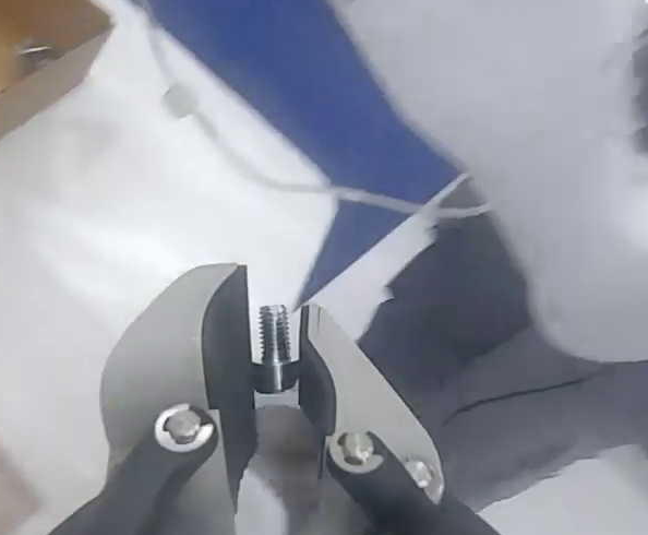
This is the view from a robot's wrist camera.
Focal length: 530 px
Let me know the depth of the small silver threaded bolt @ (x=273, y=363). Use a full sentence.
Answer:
Relative to the camera, the small silver threaded bolt @ (x=273, y=363) sits at a depth of 0.123 m.
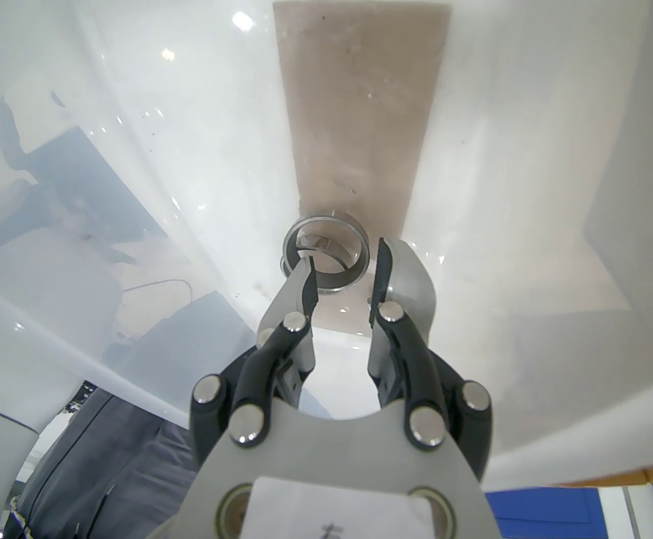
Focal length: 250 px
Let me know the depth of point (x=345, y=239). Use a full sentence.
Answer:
Relative to the camera, point (x=345, y=239) sits at a depth of 0.147 m.
